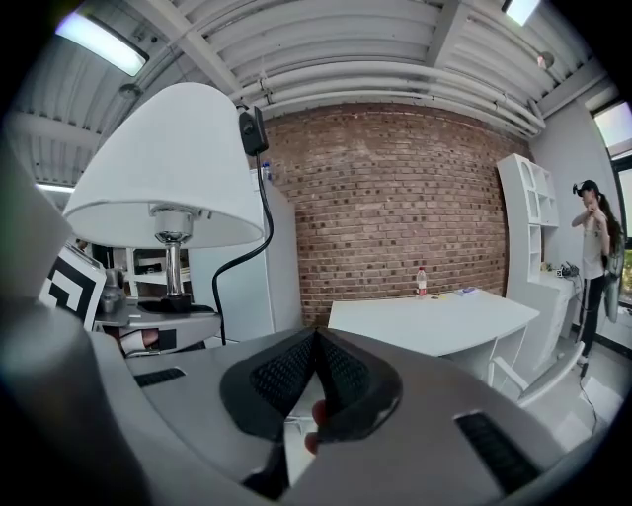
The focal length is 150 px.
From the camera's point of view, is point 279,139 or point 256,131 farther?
point 279,139

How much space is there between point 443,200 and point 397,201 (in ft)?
1.41

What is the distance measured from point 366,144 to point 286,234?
3.317ft

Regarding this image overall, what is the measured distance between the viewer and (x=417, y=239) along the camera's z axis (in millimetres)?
1044

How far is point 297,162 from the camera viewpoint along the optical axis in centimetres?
116.0

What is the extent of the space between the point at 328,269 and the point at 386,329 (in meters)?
0.64

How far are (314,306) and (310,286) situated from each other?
182 mm

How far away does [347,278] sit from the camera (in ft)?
3.77

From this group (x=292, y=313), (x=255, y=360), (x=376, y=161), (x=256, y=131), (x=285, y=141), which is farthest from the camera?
(x=285, y=141)

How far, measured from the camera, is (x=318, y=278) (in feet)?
3.89

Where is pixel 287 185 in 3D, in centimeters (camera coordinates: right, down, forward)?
(-24.6, -57.9, 118.4)

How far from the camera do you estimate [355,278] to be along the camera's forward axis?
114.0 cm

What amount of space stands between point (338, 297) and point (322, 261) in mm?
323

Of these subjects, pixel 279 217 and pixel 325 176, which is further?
pixel 325 176

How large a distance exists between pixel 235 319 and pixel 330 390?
0.74 m

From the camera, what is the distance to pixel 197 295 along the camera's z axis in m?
0.69

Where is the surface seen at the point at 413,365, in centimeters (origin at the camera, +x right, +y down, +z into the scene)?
(4.5, 5.2, 5.3)

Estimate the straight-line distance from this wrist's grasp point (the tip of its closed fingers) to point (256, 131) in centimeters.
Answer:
19.0

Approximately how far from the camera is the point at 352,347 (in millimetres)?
75

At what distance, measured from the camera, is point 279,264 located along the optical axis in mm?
784

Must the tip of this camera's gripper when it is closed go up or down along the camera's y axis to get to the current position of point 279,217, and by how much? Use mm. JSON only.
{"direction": "up", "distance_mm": 255}

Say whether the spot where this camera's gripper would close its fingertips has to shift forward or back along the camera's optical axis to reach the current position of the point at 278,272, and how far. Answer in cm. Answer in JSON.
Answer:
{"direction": "forward", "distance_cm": 65.4}

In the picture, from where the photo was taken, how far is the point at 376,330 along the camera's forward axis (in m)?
0.62

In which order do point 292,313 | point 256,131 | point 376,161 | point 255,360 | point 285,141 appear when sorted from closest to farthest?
point 255,360 → point 256,131 → point 292,313 → point 376,161 → point 285,141

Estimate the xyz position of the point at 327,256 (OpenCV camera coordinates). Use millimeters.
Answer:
(81, 21, 1166)

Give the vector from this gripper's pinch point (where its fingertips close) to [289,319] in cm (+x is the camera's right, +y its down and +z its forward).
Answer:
(-16.1, 35.4, 76.5)
